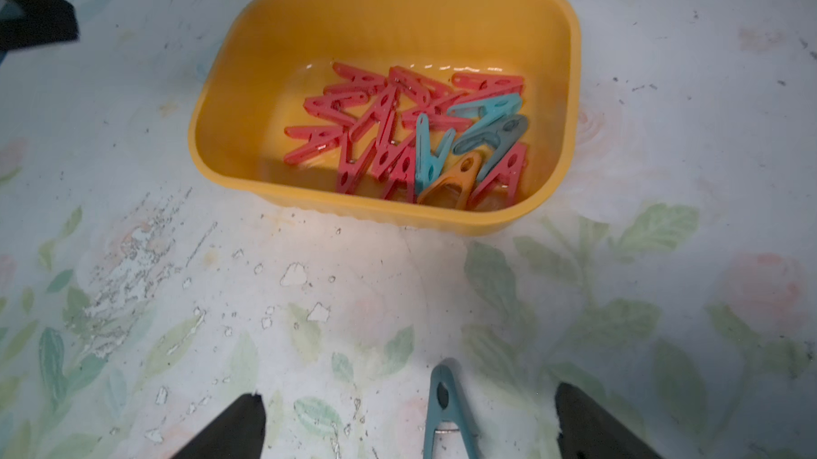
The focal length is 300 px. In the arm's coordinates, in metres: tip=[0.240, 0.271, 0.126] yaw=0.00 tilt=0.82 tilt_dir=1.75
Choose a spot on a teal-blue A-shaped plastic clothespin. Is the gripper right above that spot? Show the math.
Teal-blue A-shaped plastic clothespin: pixel (447, 409)
Spot straight below the gripper: (432, 373)
Gap right in the picture ~ 0.009 m
Gap up in the picture ~ -0.018 m
Picture right, in the arm's axes = (cos(yaw), sin(yaw)) = (cos(0.00), sin(0.00)) = (1.000, 0.000)
Picture up, in the arm's axes = (-sin(yaw), cos(yaw)) = (0.000, 1.000)
Move = gap right * picture right + gap up * picture up = 0.009 * (1.000, 0.000) + (-0.018) * (0.000, 1.000) = (0.009, -0.018) m
Target = tip + move = (0.240, 0.271) + (0.009, -0.018) = (0.249, 0.253) m
Length of the move = sqrt(0.009**2 + (-0.018)**2) = 0.02012 m
Lined up (within 0.02 m)? 0.02012 >= 0.02, so no
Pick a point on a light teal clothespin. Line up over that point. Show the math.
Light teal clothespin: pixel (429, 162)
Spot straight below the gripper: (432, 373)
Gap right in the picture ~ 0.002 m
Gap up in the picture ~ 0.138 m
Picture right, in the arm's axes = (cos(yaw), sin(yaw)) = (cos(0.00), sin(0.00)) = (1.000, 0.000)
Picture up, in the arm's axes = (-sin(yaw), cos(yaw)) = (0.000, 1.000)
Move = gap right * picture right + gap up * picture up = 0.002 * (1.000, 0.000) + 0.138 * (0.000, 1.000) = (0.002, 0.138) m
Target = tip + move = (0.240, 0.271) + (0.002, 0.138) = (0.242, 0.409) m
Length of the move = sqrt(0.002**2 + 0.138**2) = 0.138 m
Lined up already (within 0.02 m)? 0.138 >= 0.02, so no
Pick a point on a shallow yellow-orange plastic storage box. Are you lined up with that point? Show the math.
Shallow yellow-orange plastic storage box: pixel (440, 25)
Spot straight below the gripper: (432, 373)
Gap right in the picture ~ 0.016 m
Gap up in the picture ~ 0.240 m
Picture right, in the arm's axes = (cos(yaw), sin(yaw)) = (cos(0.00), sin(0.00)) = (1.000, 0.000)
Picture up, in the arm's axes = (-sin(yaw), cos(yaw)) = (0.000, 1.000)
Move = gap right * picture right + gap up * picture up = 0.016 * (1.000, 0.000) + 0.240 * (0.000, 1.000) = (0.016, 0.240) m
Target = tip + move = (0.240, 0.271) + (0.016, 0.240) = (0.256, 0.511) m
Length of the move = sqrt(0.016**2 + 0.240**2) = 0.241 m
Lined up (within 0.02 m)? 0.241 >= 0.02, so no
